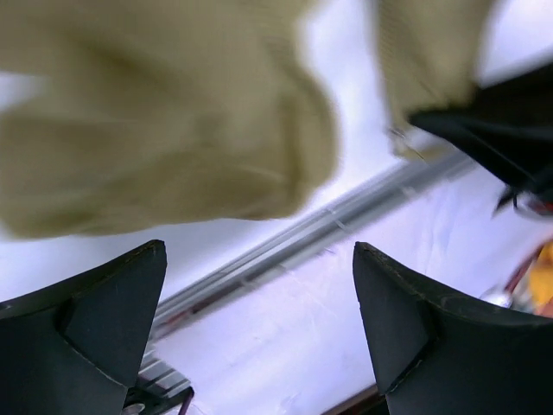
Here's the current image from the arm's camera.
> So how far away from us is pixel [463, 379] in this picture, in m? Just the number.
0.064
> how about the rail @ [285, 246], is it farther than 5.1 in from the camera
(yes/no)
yes
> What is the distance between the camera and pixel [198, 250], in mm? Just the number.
219
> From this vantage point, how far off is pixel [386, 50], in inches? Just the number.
7.2
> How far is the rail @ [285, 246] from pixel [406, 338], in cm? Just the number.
17.1
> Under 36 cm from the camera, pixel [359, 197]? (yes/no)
yes
